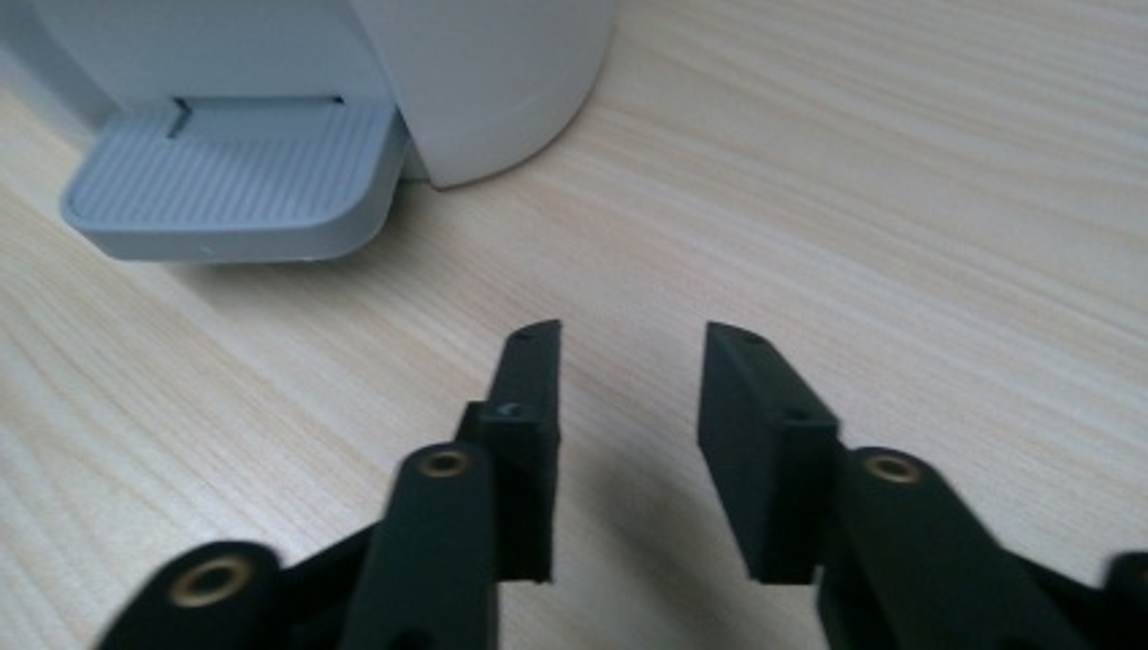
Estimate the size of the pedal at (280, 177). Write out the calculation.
Actual size ≈ 6.9 cm
Edges: (74, 177), (399, 177)
Size in pixels = 399 - 74 = 325 px
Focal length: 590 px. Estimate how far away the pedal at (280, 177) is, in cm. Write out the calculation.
Distance from the camera = focal length × actual size / size in pixels = 590 × 6.9 / 325 = 12.5 cm
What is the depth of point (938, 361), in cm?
13.0
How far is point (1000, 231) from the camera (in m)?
0.146
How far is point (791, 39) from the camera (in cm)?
18.4
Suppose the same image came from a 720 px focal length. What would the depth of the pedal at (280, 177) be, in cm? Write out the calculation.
Distance from the camera = focal length × actual size / size in pixels = 720 × 6.9 / 325 = 15.3 cm
